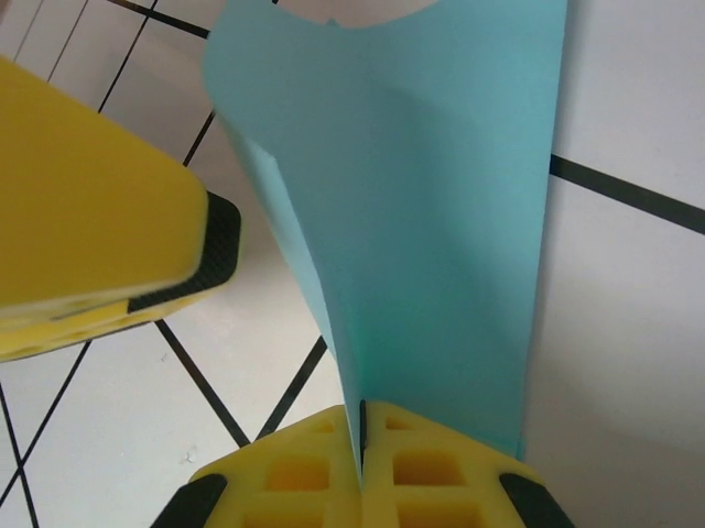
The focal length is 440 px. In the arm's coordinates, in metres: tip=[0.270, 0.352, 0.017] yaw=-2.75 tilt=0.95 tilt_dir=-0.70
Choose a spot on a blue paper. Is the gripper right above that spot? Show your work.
Blue paper: at (392, 140)
Going straight down, the gripper lands at: (378, 428)
Offset right in the image ≈ 0.011 m
Offset up in the image ≈ 0.070 m
Image right, in the arm's axes = (cos(yaw), sin(yaw)) = (cos(-2.75), sin(-2.75)) = (-0.924, -0.382)
Image up, in the arm's axes = (-sin(yaw), cos(yaw)) = (0.382, -0.924)
Move = offset right · image right + offset up · image up = 0.011 · (-0.924, -0.382) + 0.070 · (0.382, -0.924) = (0.017, -0.069) m
New position = tip + move = (0.270, 0.352) + (0.017, -0.069) = (0.287, 0.283) m
Distance to move = √(0.017² + (-0.069)²) = 0.071 m
Lined up (within 0.02 m)? 0.071 ≥ 0.02, so no
